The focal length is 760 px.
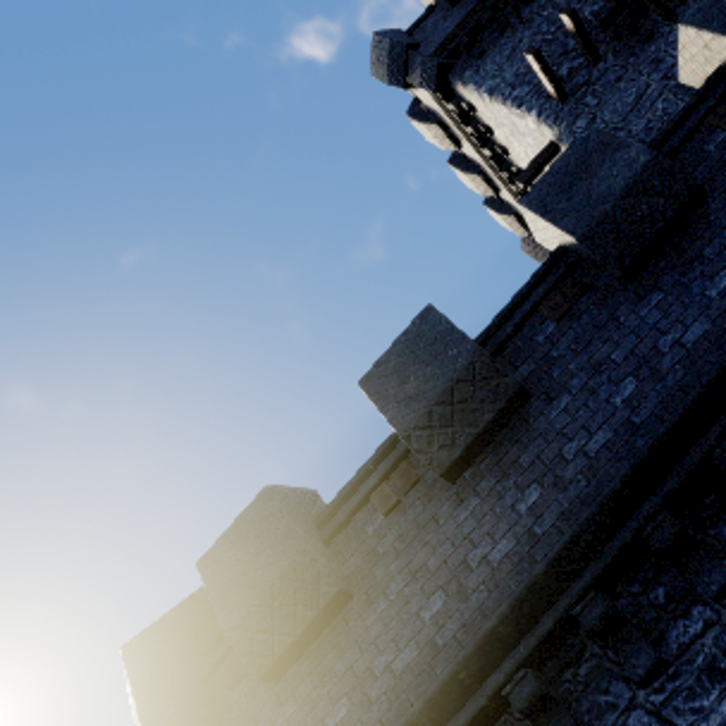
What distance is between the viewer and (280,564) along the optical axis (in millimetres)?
9004

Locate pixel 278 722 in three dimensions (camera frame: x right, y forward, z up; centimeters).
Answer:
(-85, 871, -389)

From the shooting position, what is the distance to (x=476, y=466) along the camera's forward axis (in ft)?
27.9

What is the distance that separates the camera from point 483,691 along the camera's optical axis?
737cm

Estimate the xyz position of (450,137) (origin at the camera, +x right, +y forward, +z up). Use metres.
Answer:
(2.93, 24.28, 7.33)

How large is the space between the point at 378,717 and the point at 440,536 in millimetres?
1879

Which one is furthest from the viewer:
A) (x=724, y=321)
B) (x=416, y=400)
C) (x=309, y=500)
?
(x=309, y=500)

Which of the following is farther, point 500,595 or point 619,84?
point 619,84

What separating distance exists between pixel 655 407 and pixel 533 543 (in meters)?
1.85

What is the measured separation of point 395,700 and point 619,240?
5.39m

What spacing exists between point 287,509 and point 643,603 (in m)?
4.30

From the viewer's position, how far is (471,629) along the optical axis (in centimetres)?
767

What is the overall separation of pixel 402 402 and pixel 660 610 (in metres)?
3.57

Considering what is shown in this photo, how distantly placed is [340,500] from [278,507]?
75 cm

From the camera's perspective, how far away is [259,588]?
9051 millimetres

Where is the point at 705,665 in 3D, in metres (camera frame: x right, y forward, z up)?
(3.07, 6.54, -2.68)

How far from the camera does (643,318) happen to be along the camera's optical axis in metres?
7.94

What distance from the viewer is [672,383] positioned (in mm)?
7392

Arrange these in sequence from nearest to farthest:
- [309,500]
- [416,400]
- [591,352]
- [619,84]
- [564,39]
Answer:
[591,352] → [416,400] → [309,500] → [619,84] → [564,39]

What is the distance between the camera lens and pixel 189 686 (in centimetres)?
962

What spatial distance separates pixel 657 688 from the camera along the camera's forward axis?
672 centimetres

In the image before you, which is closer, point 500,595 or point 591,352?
point 500,595
